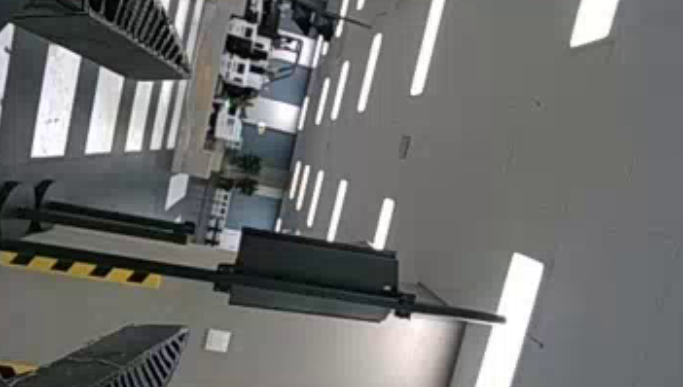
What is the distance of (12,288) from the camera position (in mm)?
2068

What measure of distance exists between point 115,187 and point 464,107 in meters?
2.985

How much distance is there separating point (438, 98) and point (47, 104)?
2.917 meters

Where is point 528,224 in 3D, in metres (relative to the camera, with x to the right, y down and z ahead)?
(1.031, 0.172, 2.304)

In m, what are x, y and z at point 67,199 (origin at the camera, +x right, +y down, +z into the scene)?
(-1.748, 0.037, 2.682)

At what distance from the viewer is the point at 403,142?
437.0 centimetres

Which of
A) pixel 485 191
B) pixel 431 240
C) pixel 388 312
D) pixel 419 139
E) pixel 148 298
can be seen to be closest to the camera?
pixel 388 312

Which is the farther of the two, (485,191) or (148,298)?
(485,191)

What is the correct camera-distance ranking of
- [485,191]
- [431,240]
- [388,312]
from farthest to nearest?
[431,240], [485,191], [388,312]

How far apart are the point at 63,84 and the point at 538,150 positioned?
2675mm

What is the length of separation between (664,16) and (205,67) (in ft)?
18.971

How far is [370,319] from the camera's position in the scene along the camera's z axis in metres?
1.887

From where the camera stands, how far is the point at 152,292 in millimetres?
2217

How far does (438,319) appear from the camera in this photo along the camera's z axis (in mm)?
2619

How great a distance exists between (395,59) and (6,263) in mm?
4405

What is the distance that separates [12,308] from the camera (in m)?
2.078

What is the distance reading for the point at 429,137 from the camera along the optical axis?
12.503ft

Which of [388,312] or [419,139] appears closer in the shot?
[388,312]

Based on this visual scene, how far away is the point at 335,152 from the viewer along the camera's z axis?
24.964 feet

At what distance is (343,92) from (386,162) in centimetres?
345.8

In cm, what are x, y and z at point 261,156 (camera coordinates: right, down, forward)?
(-200.0, -93.0, 1064.8)

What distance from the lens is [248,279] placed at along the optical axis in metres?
1.618

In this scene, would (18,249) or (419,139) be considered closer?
(18,249)
